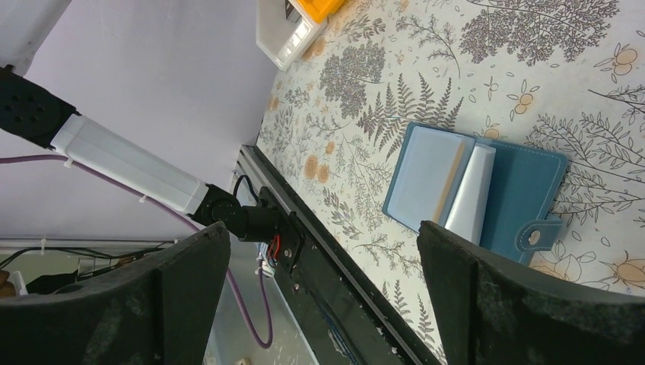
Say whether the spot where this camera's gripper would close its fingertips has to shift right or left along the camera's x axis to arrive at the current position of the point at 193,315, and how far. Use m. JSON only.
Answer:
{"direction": "left", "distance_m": 0.043}

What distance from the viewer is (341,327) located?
0.41 metres

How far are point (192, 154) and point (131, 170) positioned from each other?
0.34 meters

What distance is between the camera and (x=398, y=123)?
0.37 metres

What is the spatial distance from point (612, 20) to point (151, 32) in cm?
70.3

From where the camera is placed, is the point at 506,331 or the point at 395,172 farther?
the point at 395,172

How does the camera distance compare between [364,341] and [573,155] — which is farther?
[364,341]

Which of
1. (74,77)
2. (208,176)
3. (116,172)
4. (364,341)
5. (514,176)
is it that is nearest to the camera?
(514,176)

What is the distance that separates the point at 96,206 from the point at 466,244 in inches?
32.97

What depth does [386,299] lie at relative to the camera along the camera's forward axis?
35.3 centimetres

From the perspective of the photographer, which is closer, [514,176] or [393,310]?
[514,176]

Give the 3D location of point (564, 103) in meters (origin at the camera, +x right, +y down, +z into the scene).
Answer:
(0.171, -0.059, 0.232)

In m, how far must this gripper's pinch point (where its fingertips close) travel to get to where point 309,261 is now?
0.35

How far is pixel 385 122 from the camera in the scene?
0.39m

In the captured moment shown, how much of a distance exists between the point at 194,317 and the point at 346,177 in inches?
13.56

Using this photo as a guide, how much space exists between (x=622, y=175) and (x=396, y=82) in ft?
0.77

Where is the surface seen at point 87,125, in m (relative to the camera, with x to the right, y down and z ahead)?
(-0.307, -0.079, 0.419)

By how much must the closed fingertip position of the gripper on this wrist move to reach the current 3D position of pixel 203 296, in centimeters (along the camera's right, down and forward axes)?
(-4.3, 2.1, -3.3)

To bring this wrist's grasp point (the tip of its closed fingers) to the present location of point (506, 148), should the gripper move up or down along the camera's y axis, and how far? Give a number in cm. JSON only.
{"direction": "up", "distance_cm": 4.8}

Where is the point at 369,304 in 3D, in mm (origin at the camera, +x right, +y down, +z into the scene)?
(50, 136, 379)

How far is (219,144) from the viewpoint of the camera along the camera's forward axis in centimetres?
80.2

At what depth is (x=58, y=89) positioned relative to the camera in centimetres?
61.5

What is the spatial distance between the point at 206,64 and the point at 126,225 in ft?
1.40

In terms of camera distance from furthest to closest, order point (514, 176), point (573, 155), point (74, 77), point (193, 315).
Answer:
point (74, 77), point (514, 176), point (573, 155), point (193, 315)

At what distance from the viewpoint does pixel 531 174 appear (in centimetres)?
23.8

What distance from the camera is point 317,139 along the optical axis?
515mm

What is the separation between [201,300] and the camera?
11.4cm
